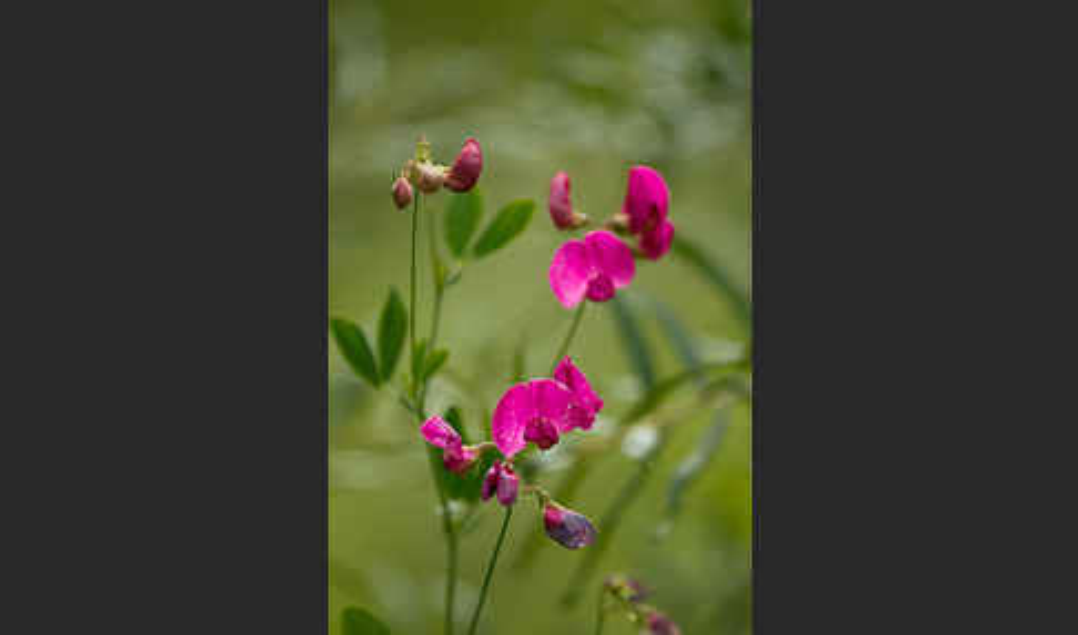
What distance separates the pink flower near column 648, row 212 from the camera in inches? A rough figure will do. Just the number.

14

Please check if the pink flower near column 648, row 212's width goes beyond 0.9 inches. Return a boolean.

false

